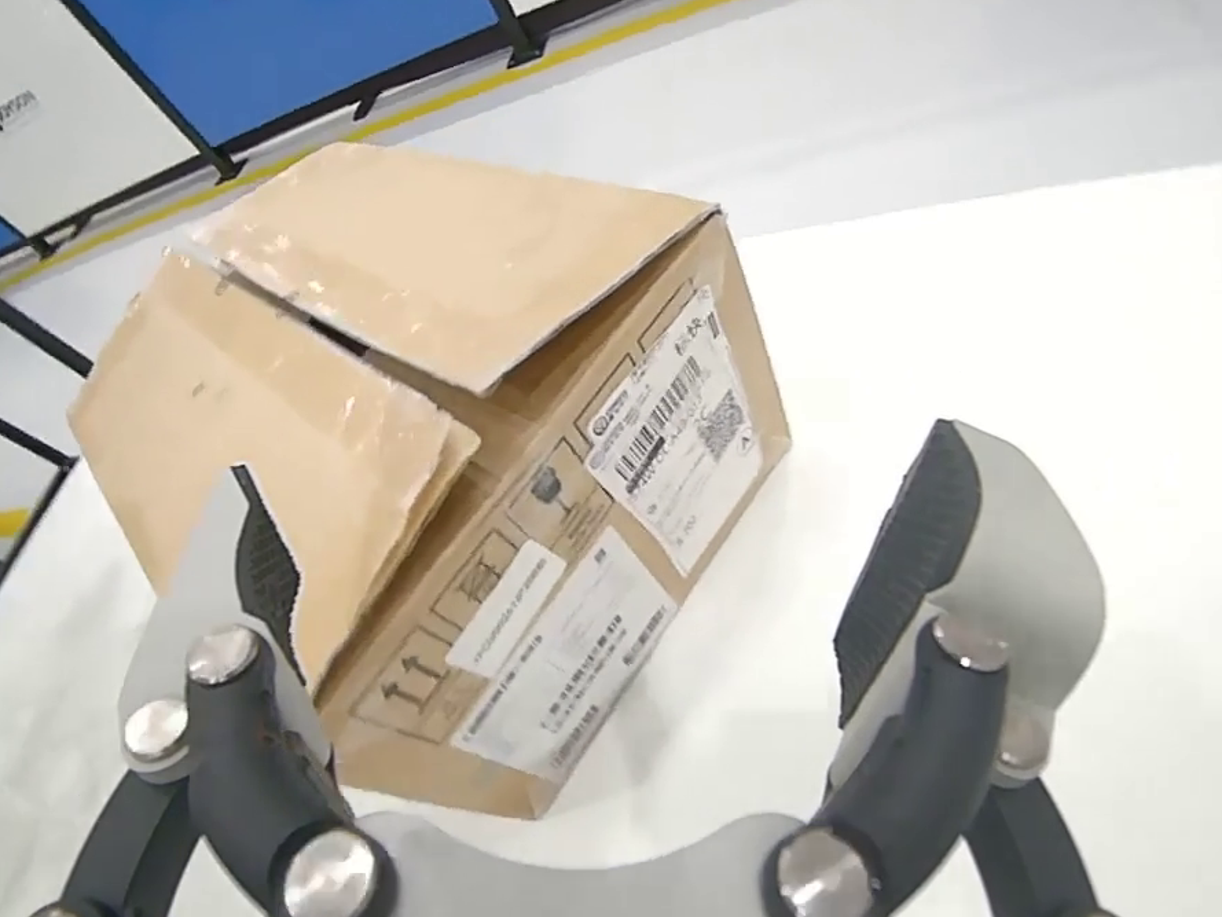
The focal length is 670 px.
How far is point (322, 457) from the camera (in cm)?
24.0
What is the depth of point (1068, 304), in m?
0.34
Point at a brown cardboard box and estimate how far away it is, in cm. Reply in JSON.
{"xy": [498, 473], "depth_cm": 21.7}
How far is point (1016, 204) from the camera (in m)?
0.38
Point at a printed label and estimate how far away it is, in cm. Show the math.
Position in the image: (583, 649)
Opposite edges: (504, 763), (641, 564)
Size in the image = sqrt((641 - 504)**2 + (763 - 564)**2) = 242 px
True size ~ 9.7 cm
Distance = focal length * true size / size in the image = 670 * 9.7 / 242 = 26.9 cm
